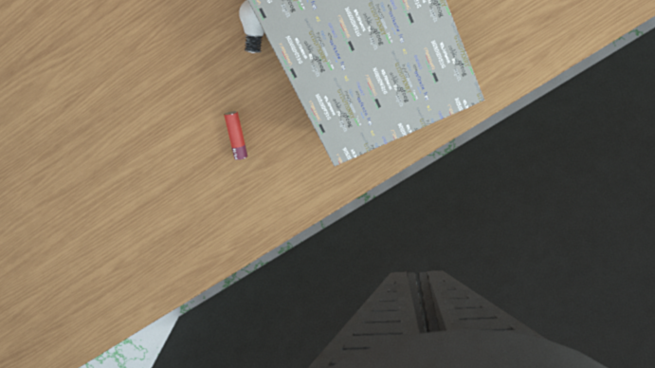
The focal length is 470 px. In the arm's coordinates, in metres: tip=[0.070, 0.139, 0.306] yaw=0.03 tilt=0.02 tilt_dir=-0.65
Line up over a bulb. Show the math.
Bulb: at (251, 28)
Going straight down, the gripper lands at: (374, 69)
Gap right in the picture ≈ -0.113 m
Gap up in the picture ≈ 0.031 m
Picture right, in the arm's axes = (cos(yaw), sin(yaw)) = (cos(0.03), sin(0.03)) = (1.000, 0.030)
Picture up, in the arm's axes = (-sin(yaw), cos(yaw)) = (-0.030, 1.000)
Move = gap right × picture right + gap up × picture up = -0.113 × (1.000, 0.030) + 0.031 × (-0.030, 1.000) = (-0.114, 0.028) m
Target = tip + move = (0.070, 0.139) + (-0.114, 0.028) = (-0.044, 0.167) m
Distance to move = √((-0.114)² + 0.028²) = 0.117 m
Lined up to begin with (within 0.02 m)? 0.117 ≥ 0.02, so no
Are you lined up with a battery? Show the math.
Battery: at (235, 135)
Going straight down, the gripper lands at: (374, 69)
Gap right in the picture ≈ -0.144 m
Gap up in the picture ≈ -0.076 m
Picture right, in the arm's axes = (cos(yaw), sin(yaw)) = (cos(0.03), sin(0.03)) = (1.000, 0.030)
Picture up, in the arm's axes = (-sin(yaw), cos(yaw)) = (-0.030, 1.000)
Move = gap right × picture right + gap up × picture up = -0.144 × (1.000, 0.030) + (-0.076) × (-0.030, 1.000) = (-0.142, -0.080) m
Target = tip + move = (0.070, 0.139) + (-0.142, -0.080) = (-0.072, 0.059) m
Distance to move = √((-0.142)² + (-0.080)²) = 0.163 m
Lined up (within 0.02 m)? 0.163 ≥ 0.02, so no
